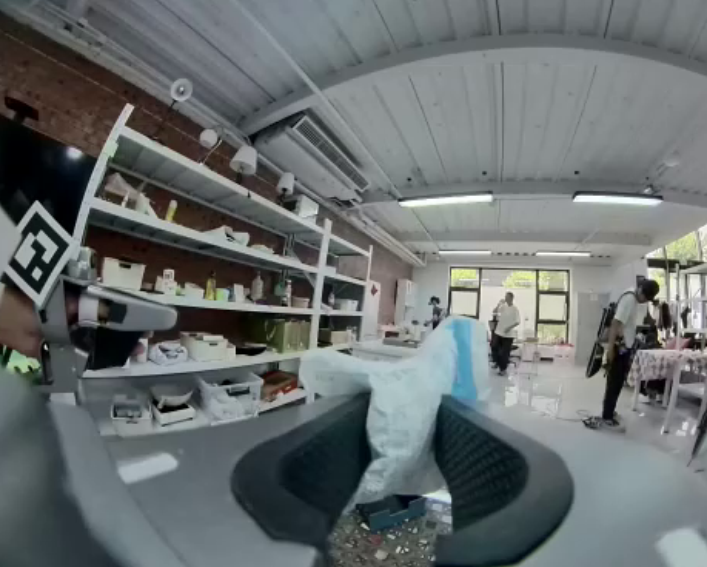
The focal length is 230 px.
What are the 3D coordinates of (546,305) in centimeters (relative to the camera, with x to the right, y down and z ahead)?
(446.0, 55.4, 421.6)

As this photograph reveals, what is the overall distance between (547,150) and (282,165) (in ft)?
9.404

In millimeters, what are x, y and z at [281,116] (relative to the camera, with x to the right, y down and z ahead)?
(-718, -1492, 1852)

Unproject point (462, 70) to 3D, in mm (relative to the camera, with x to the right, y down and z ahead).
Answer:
(712, -1591, 1198)

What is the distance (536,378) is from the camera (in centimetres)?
298.5

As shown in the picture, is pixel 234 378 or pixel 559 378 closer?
pixel 234 378

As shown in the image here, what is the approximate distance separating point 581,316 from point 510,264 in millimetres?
2108

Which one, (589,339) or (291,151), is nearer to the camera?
(291,151)

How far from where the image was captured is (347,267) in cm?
377.2

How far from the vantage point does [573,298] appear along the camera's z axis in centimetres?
381.2

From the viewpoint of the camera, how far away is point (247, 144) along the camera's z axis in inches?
84.85

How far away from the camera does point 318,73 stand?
1.509m

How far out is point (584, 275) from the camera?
3.686 meters

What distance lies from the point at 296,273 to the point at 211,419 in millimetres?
1758

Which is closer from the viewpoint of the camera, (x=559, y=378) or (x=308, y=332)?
(x=308, y=332)

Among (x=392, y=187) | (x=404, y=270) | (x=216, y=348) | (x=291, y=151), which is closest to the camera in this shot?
(x=216, y=348)

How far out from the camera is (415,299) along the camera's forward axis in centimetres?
569.5

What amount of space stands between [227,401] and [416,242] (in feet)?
14.586

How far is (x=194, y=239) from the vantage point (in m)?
1.461

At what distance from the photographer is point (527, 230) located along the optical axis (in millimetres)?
3482

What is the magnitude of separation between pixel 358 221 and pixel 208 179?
2486 millimetres

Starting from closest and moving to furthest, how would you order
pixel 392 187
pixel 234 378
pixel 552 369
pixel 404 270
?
1. pixel 234 378
2. pixel 392 187
3. pixel 552 369
4. pixel 404 270

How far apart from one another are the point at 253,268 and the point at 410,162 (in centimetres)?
215.3
